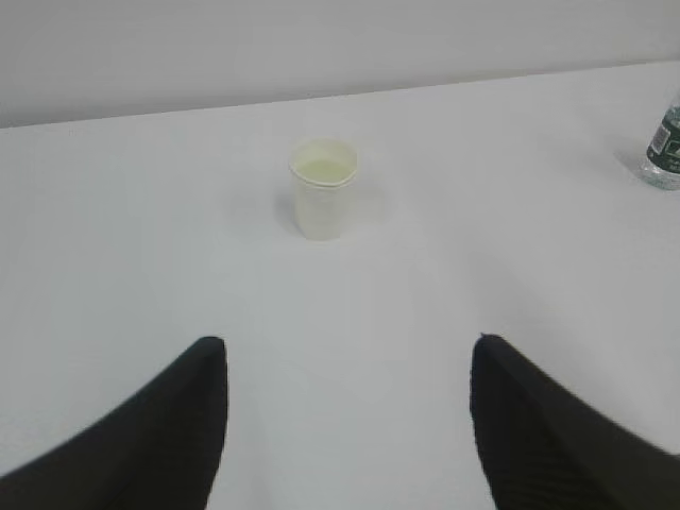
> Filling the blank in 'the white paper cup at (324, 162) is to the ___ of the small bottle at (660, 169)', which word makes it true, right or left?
left
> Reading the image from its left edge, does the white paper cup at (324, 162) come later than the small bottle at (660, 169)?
no
